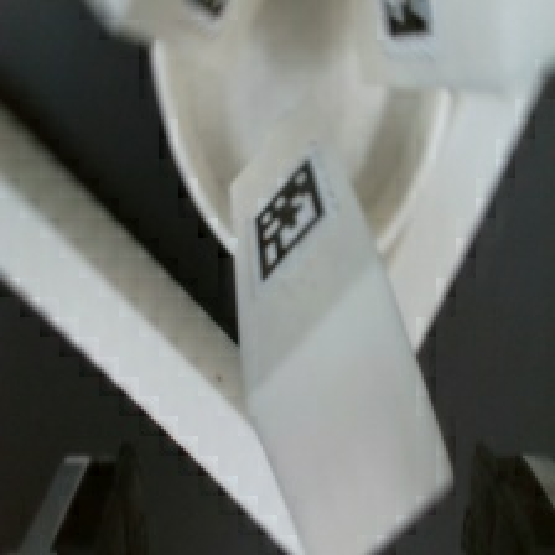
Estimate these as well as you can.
Operator: From this vantage point, how far off is the spot at (x=132, y=305)? I need it in centimeters. Return JSON.
Robot: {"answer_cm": 14.8}
Operator: Camera distance of the spot at (x=449, y=100)? I need it in centimeters. Return JSON.
Robot: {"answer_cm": 13.5}
Operator: Between the spot at (x=395, y=236) and the spot at (x=432, y=120), how far is it? I need it in centimeters. Return JSON.
Robot: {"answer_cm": 2.6}
